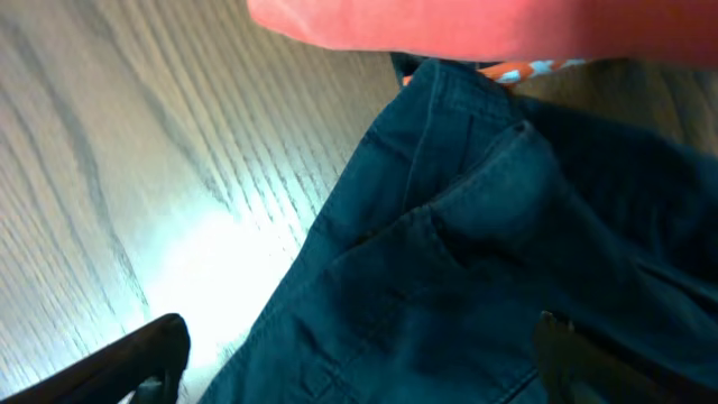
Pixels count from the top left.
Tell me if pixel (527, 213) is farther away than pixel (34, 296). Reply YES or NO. NO
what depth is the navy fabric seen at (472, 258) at 0.164 meters
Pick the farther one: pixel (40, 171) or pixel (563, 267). pixel (40, 171)
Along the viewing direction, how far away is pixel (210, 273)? 0.184 meters
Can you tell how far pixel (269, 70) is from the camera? 0.171 meters
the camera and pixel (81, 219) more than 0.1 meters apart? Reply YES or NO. YES
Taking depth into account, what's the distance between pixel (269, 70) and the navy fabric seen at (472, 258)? 0.128 meters
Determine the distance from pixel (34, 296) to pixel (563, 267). 0.269 meters
